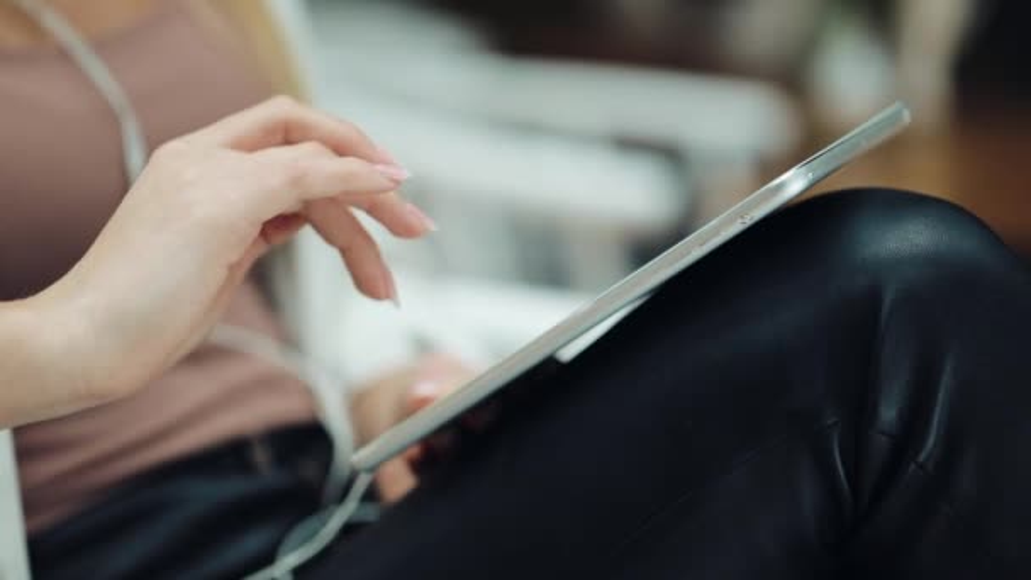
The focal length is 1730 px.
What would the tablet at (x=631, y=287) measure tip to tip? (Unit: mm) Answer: about 230 millimetres
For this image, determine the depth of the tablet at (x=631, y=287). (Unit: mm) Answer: about 600 millimetres
